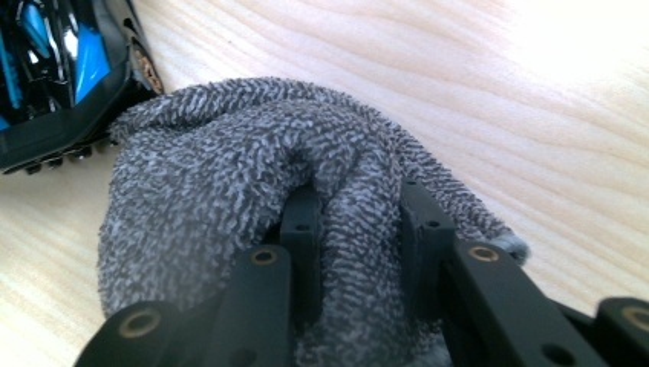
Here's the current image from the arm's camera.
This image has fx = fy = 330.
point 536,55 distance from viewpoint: 138 mm.
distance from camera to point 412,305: 76 mm.
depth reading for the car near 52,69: 104 mm.
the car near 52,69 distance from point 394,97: 117 mm.
